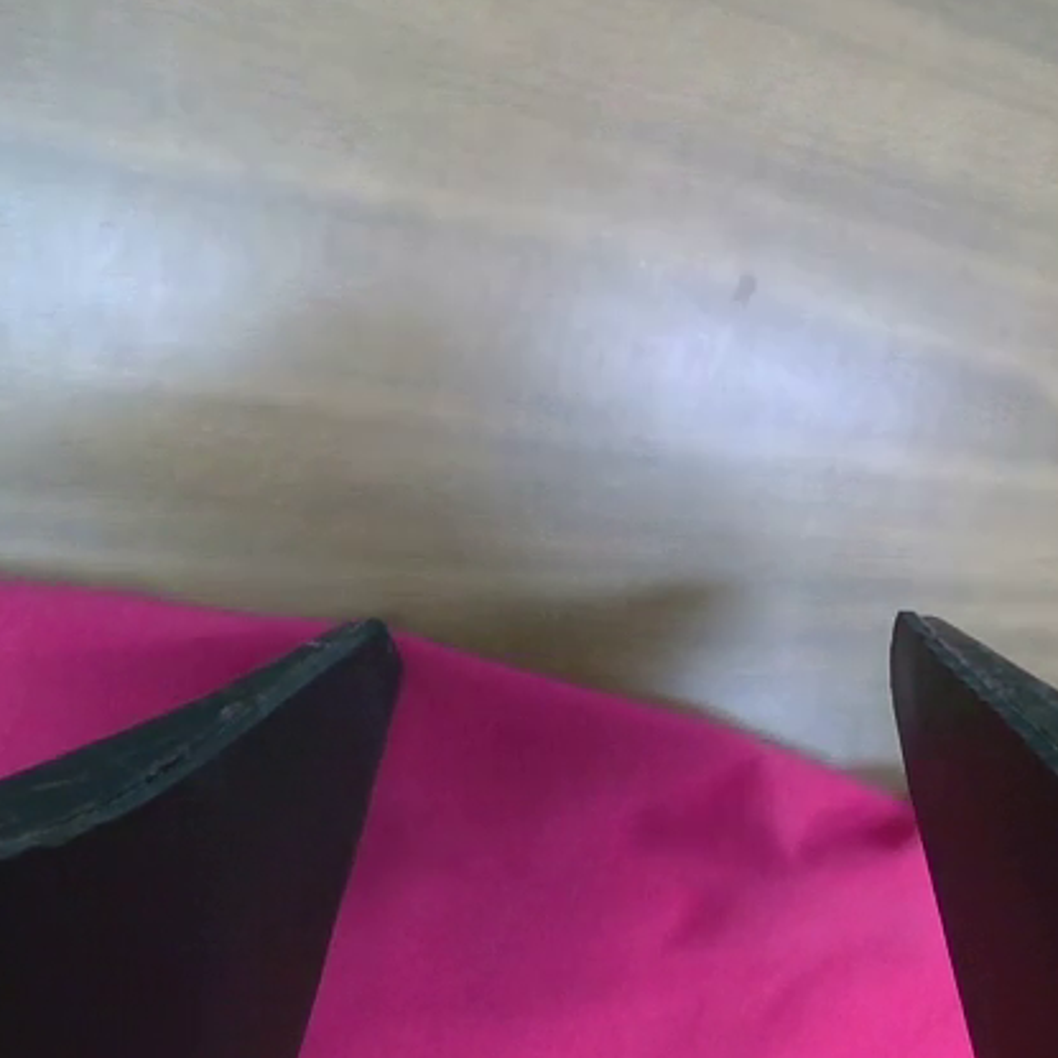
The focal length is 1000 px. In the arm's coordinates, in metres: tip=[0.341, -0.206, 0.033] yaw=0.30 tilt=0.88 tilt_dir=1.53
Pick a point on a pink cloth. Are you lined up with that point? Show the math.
Pink cloth: pixel (625, 916)
Going straight down, the gripper lands at: (601, 620)
Error right in the picture ~ 0.005 m
Error up in the picture ~ -0.053 m
Picture right, in the arm's axes = (cos(yaw), sin(yaw)) = (cos(0.30), sin(0.30)) = (0.955, 0.296)
Picture up, in the arm's axes = (-sin(yaw), cos(yaw)) = (-0.296, 0.955)
Move = error right * picture right + error up * picture up = 0.005 * (0.955, 0.296) + (-0.053) * (-0.296, 0.955) = (0.020, -0.049) m
Goal = tip + move = (0.341, -0.206) + (0.020, -0.049) = (0.361, -0.255) m
Length of the move = sqrt(0.020**2 + (-0.049)**2) = 0.053 m
Lined up (within 0.02 m)? 0.053 >= 0.02, so no
